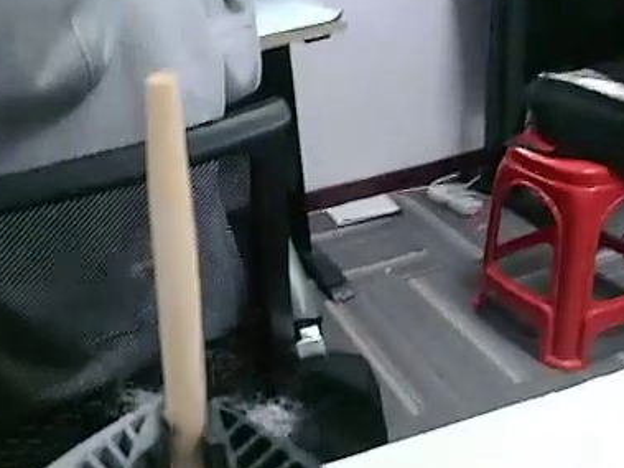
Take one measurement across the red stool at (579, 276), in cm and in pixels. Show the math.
Physical span ≈ 41.9 cm
Opposite edges: (567, 368), (595, 164)
Span in pixels = √((595 - 567)² + (368 - 164)²) = 206 px
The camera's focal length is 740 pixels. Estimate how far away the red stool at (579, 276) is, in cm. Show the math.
Depth = focal length · physical span / span in pixels = 740 · 41.9 / 206 = 150.5 cm
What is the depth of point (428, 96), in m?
2.239
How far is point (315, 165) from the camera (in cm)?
226.8
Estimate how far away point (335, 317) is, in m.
1.798
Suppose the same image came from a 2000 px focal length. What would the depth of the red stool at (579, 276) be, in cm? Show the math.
Depth = focal length · physical span / span in pixels = 2000 · 41.9 / 206 = 406.8 cm
